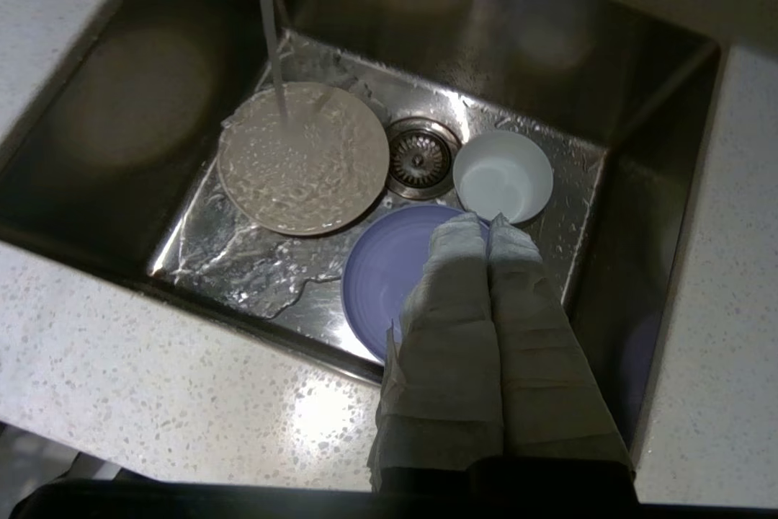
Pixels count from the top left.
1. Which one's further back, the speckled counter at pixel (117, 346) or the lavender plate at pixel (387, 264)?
the lavender plate
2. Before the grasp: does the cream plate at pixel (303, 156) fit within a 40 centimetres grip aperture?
yep
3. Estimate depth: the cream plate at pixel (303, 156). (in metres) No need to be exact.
0.55 metres
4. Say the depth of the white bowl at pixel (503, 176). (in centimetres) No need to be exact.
59 centimetres
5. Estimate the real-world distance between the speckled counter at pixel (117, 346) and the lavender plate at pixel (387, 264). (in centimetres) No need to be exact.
28 centimetres
